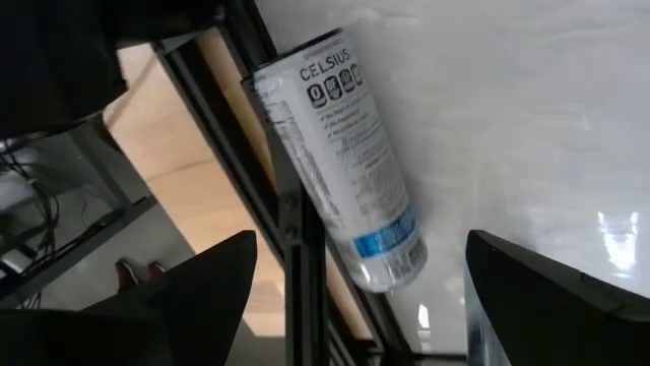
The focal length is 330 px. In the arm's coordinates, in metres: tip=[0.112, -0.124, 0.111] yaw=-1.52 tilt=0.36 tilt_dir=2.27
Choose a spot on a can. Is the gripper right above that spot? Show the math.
Can: pixel (312, 89)
Spot straight below the gripper: (400, 116)
Error right in the picture ≈ -0.041 m
Error up in the picture ≈ 0.028 m
Picture right, in the arm's axes = (cos(yaw), sin(yaw)) = (cos(-1.52), sin(-1.52)) = (0.051, -0.999)
Picture up, in the arm's axes = (-sin(yaw), cos(yaw)) = (0.999, 0.051)
Move = error right · picture right + error up · picture up = -0.041 · (0.051, -0.999) + 0.028 · (0.999, 0.051) = (0.026, 0.042) m
Goal = tip + move = (0.112, -0.124) + (0.026, 0.042) = (0.138, -0.082) m
Length of the move = √(0.026² + 0.042²) = 0.049 m
Lined up (within 0.02 m)? 0.049 ≥ 0.02, so no
